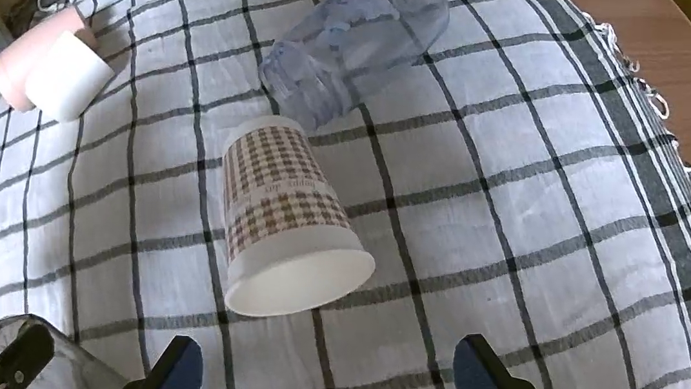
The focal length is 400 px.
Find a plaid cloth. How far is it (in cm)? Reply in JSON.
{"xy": [516, 189], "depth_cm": 22.6}
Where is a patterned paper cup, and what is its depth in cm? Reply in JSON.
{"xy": [297, 255], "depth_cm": 16.4}
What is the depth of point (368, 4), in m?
0.207
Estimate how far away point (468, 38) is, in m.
0.265
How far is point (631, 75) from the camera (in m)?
0.238
